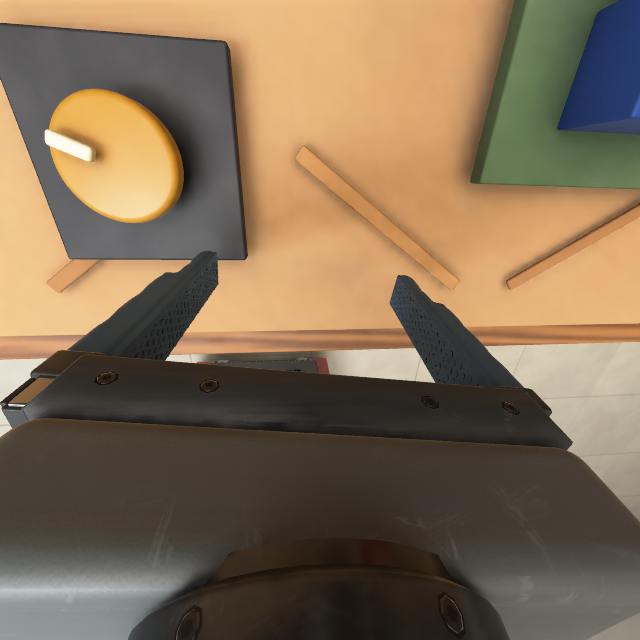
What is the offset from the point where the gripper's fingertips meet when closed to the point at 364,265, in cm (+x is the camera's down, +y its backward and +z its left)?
(-1.9, -4.6, -4.8)

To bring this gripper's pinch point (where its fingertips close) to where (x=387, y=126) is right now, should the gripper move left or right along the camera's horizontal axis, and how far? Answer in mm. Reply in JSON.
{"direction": "right", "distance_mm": 58}

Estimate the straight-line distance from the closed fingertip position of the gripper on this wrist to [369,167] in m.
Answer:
0.10

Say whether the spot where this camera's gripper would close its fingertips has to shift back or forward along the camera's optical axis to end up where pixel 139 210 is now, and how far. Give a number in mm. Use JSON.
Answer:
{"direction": "back", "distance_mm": 32}

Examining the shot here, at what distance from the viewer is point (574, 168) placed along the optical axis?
210 millimetres

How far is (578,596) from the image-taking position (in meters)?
0.05

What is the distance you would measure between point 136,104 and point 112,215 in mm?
63

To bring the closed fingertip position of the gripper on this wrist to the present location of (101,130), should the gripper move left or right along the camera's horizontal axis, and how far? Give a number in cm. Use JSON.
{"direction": "left", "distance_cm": 11.1}

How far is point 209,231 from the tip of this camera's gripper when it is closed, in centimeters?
8.2

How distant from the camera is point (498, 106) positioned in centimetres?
18.9

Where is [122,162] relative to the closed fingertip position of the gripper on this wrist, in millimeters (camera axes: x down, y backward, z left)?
(-61, 44, 105)

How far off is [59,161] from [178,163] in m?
0.06

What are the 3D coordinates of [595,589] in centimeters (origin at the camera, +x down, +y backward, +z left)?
(4.5, -4.7, -4.6)

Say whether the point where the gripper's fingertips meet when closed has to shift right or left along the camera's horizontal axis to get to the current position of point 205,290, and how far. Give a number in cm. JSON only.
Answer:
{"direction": "left", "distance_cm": 6.3}

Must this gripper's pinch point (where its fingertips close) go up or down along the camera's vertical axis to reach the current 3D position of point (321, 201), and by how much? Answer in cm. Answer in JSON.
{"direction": "up", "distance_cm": 6.5}

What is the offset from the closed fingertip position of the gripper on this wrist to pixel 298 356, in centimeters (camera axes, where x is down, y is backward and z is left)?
(18.7, -100.9, 8.4)

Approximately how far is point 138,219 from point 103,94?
0.06 m

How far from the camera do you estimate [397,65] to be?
0.19m

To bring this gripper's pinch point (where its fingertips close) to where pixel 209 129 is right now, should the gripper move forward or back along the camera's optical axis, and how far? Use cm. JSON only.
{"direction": "back", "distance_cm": 2.5}

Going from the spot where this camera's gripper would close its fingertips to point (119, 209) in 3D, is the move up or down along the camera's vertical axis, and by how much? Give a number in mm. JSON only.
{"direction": "up", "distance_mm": 38}
